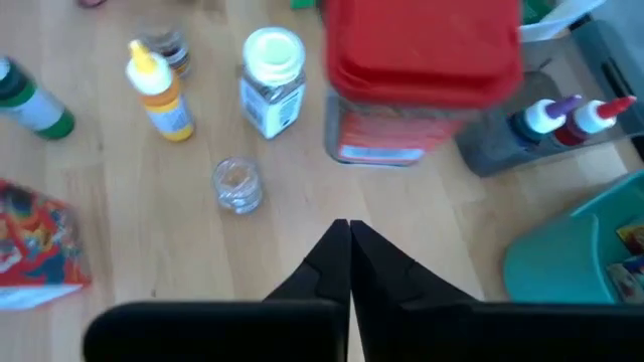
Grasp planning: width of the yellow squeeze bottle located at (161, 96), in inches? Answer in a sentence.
The physical width of the yellow squeeze bottle located at (161, 96) comes out to 1.3in.
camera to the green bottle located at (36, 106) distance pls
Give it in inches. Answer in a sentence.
The green bottle located at (36, 106) sits 10.1in from the camera.
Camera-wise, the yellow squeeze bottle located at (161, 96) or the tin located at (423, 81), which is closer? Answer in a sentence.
Comparing the yellow squeeze bottle located at (161, 96) and the tin located at (423, 81), the smaller distance from the camera belongs to the tin.
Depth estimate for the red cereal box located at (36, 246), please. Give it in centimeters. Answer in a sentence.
The depth of the red cereal box located at (36, 246) is 21.4cm.
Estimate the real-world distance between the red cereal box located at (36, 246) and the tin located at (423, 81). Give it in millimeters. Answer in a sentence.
The tin located at (423, 81) lies at a distance from the red cereal box located at (36, 246) of about 262mm.
